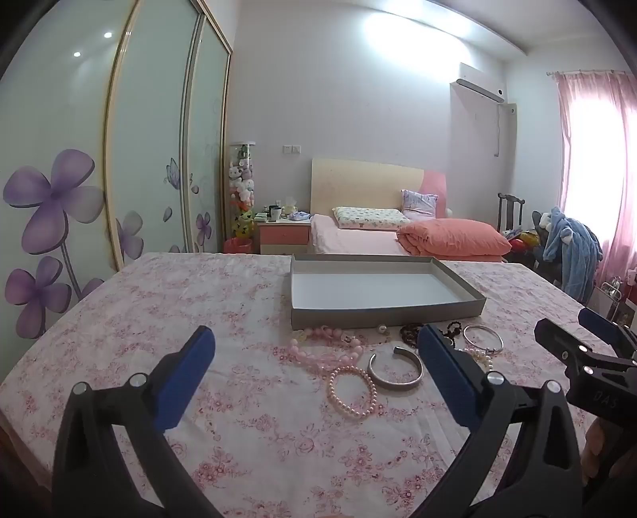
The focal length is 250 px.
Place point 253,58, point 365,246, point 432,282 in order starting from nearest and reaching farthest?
point 432,282 < point 365,246 < point 253,58

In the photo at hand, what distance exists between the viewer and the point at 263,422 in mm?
182

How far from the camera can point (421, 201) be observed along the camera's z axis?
2241 millimetres

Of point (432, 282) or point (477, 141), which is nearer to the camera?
point (432, 282)

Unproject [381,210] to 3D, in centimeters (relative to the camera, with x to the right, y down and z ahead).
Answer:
(60.5, -47.4, 224.8)

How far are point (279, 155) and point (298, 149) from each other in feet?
0.634

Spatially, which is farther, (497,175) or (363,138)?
(497,175)

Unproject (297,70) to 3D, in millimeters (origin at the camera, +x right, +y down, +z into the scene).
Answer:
(-198, -1869, 1879)

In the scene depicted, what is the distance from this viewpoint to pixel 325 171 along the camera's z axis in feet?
7.260

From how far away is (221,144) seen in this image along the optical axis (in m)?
2.011

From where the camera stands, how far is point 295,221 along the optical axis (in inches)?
82.24

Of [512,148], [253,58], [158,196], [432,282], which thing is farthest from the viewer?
[512,148]

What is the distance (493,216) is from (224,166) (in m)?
3.261

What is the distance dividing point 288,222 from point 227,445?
1.998m

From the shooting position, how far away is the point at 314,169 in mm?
2201

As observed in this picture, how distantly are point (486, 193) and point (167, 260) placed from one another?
10.728 feet

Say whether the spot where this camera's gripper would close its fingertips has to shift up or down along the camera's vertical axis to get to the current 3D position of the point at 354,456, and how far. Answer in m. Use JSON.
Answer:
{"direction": "down", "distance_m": 0.128}

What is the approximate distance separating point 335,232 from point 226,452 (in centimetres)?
177.2

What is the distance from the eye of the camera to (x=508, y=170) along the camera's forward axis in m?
2.366

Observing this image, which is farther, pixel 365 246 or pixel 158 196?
pixel 365 246

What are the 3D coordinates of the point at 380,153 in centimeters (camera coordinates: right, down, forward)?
(62.7, -106.9, 224.7)

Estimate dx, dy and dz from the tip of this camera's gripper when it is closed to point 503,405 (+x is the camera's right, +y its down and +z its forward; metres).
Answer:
(0.056, 0.009, -0.083)

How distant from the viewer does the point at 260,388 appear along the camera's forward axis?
22.0 centimetres

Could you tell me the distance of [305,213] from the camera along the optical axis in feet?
7.363

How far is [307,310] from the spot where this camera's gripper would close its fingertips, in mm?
177

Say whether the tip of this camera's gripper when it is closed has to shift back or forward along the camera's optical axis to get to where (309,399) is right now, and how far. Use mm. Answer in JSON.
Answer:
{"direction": "forward", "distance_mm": 81}

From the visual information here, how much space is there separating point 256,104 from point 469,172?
97.36 inches
